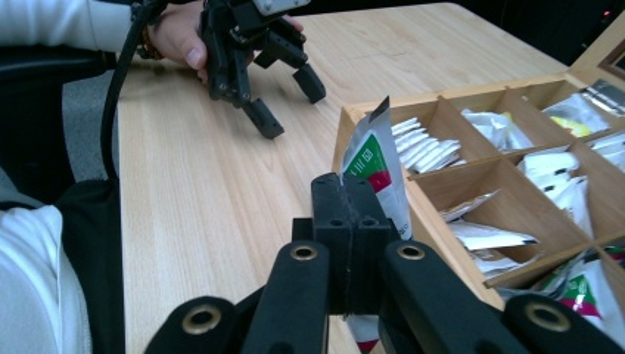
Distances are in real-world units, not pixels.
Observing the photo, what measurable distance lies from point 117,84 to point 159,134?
7.7cm

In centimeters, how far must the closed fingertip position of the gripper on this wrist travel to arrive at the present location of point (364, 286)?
3.9

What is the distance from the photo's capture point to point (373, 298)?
0.081 metres

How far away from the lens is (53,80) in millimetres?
322

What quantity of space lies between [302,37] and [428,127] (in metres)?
0.171

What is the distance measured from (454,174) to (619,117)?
173 mm

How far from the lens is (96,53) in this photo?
336 millimetres

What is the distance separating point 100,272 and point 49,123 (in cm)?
22.1

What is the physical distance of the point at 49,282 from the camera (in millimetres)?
227

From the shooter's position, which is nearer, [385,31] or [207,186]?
[207,186]

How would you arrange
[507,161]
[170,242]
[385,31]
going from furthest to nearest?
[385,31] > [170,242] > [507,161]

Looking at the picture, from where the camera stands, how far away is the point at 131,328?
0.636ft

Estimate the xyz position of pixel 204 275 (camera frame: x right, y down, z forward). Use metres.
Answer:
(-0.074, 0.067, 0.220)

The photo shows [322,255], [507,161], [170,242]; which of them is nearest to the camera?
[322,255]

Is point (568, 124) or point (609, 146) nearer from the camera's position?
point (609, 146)

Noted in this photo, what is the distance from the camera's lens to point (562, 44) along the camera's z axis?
4.479 ft

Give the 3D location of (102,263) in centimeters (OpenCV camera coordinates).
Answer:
(-17.4, 7.2, 26.5)

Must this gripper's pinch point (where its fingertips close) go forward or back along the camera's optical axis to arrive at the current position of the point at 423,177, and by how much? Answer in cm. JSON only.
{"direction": "forward", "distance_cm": 8.0}

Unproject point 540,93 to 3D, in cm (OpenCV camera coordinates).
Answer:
(20.7, -7.5, 28.8)

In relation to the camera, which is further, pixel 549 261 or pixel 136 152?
pixel 136 152

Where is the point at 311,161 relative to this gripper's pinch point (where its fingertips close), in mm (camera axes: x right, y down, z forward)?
(-9, -21, 188)

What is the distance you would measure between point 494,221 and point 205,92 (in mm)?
314

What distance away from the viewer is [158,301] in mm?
206

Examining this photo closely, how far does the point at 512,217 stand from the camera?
207 mm

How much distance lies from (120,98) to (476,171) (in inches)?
14.01

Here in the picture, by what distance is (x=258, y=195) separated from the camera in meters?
0.269

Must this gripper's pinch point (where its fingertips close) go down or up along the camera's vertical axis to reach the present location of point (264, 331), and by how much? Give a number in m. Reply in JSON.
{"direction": "down", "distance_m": 0.017}
